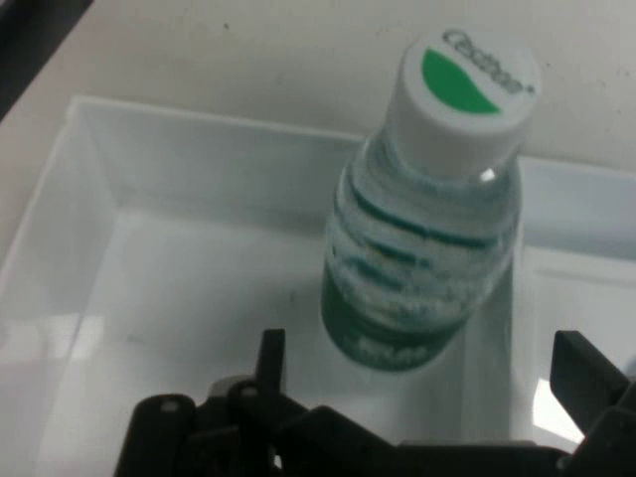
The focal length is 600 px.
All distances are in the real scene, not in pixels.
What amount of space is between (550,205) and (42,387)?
248 millimetres

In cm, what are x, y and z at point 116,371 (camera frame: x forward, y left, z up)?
(28.0, 9.3, -6.2)

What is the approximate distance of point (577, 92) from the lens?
381mm

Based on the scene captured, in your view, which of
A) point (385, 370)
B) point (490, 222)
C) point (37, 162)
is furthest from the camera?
point (37, 162)

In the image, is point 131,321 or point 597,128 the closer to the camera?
point 131,321

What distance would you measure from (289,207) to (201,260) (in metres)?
0.05

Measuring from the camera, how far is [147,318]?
29.3cm

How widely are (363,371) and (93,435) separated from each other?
12.3 cm

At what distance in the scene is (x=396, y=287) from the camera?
0.21 metres

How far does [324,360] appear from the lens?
28.5cm

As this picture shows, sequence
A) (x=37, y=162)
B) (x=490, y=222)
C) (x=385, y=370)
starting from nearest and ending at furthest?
(x=490, y=222) → (x=385, y=370) → (x=37, y=162)

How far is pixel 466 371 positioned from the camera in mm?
283

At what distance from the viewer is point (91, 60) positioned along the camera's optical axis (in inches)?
14.61

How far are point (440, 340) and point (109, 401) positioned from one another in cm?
15.1

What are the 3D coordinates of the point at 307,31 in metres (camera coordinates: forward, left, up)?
(0.393, 0.007, 0.135)

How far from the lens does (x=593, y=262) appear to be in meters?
0.26

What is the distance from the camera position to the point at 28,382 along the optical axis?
0.829 feet

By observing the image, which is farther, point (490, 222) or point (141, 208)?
point (141, 208)

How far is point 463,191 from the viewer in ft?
0.62

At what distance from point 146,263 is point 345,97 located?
156mm

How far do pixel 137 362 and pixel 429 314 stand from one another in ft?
0.48

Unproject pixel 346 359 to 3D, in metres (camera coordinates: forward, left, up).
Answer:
(0.283, -0.013, -0.057)

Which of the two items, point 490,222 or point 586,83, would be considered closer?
point 490,222
